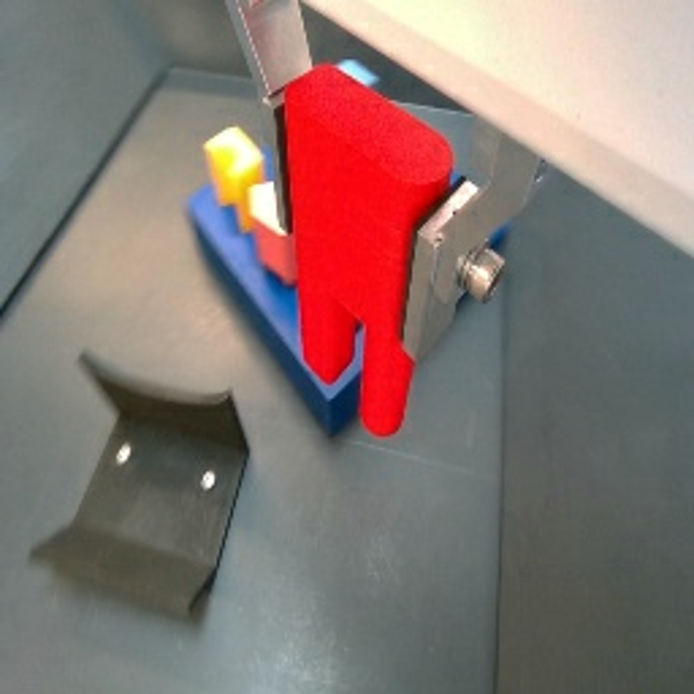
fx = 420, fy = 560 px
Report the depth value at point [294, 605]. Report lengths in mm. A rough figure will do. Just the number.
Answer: 305
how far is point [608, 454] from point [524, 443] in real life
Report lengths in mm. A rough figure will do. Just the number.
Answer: 63
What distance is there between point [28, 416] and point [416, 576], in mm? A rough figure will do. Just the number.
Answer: 350
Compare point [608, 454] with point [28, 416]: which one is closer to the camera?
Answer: point [608, 454]
